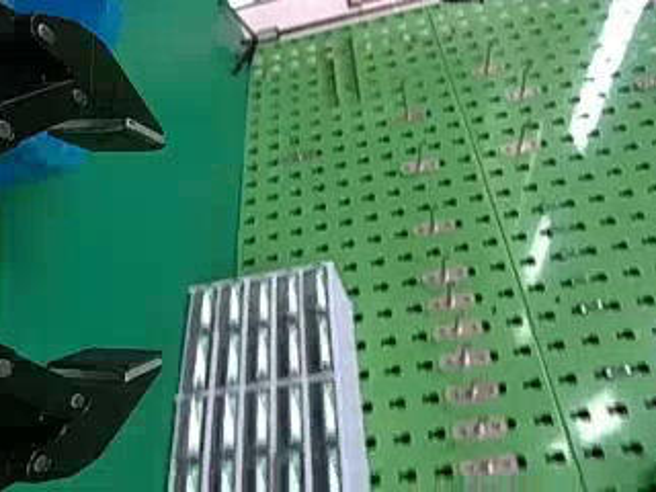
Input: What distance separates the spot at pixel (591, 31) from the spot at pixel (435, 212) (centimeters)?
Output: 60.7 cm
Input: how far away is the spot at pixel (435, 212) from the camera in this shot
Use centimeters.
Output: 82.0 cm
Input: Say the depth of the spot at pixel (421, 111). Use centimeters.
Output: 97.0 cm
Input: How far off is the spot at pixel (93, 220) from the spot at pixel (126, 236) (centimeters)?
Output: 5.8 cm
